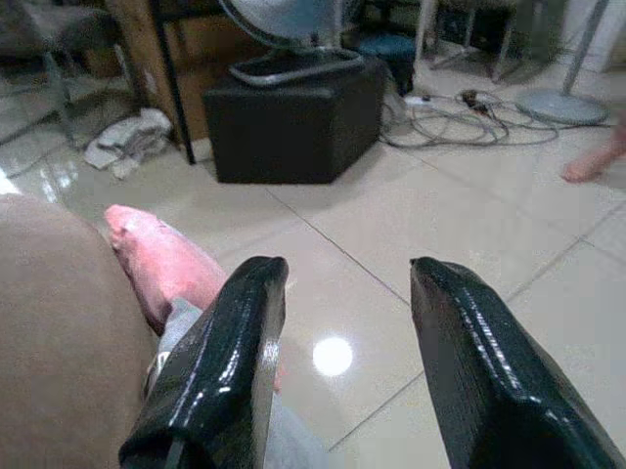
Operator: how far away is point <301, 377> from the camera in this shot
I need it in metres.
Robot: 0.752 metres.
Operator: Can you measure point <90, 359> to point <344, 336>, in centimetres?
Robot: 52.2 centimetres.
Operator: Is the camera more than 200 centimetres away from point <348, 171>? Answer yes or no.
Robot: No.
